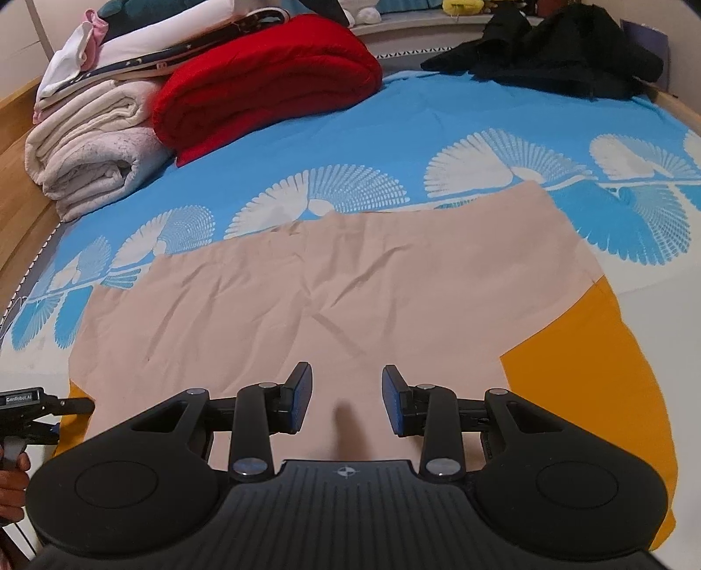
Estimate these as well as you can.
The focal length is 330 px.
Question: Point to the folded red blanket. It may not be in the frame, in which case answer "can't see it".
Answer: (272, 75)

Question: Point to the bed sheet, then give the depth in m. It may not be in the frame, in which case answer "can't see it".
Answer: (438, 132), 0.519 metres

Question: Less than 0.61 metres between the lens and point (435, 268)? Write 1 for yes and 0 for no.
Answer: 1

